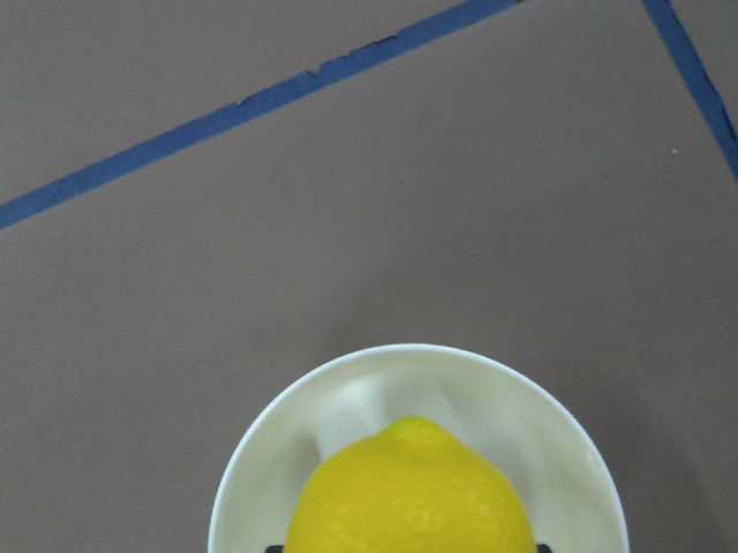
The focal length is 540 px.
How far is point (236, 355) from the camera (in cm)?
20.3
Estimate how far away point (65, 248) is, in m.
0.21
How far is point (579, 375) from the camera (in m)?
0.19
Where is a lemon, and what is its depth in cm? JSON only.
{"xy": [409, 497], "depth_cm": 13.7}
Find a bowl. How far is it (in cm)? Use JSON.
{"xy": [266, 438], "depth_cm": 17.7}
